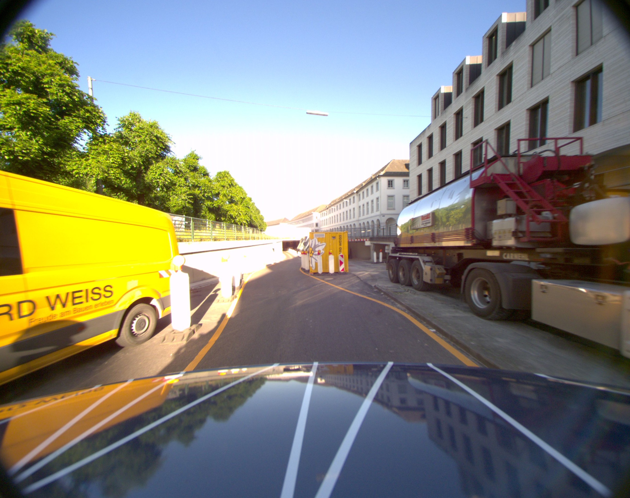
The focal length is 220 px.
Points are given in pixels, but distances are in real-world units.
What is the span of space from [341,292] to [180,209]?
29.8m

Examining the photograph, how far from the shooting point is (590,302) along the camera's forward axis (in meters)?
2.59

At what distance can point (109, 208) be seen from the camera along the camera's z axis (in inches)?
143

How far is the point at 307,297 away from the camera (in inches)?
306

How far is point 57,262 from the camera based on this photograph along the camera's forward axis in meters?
2.76

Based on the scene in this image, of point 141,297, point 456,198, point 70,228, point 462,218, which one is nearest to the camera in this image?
point 70,228

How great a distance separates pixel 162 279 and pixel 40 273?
196cm

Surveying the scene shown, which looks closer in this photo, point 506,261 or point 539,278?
point 539,278

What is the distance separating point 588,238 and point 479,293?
5.86 ft

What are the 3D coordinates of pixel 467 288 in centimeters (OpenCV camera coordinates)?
(323, 78, 471)

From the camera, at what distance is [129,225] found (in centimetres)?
386

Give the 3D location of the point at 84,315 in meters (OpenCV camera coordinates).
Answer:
(-3.12, 0.86, 2.98)

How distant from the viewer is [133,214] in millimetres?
3972

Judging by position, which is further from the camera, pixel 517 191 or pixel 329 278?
pixel 329 278

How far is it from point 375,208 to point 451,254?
3955 cm

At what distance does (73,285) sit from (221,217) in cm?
2869

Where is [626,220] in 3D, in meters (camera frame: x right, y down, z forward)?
(3.82, -0.39, 2.72)

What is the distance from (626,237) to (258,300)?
788 centimetres

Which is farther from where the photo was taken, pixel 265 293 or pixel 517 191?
pixel 265 293

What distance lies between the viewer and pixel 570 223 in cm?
355

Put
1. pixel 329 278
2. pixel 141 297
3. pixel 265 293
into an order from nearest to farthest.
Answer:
pixel 141 297 → pixel 265 293 → pixel 329 278

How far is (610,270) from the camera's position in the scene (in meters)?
3.01

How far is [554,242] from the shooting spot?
3744mm
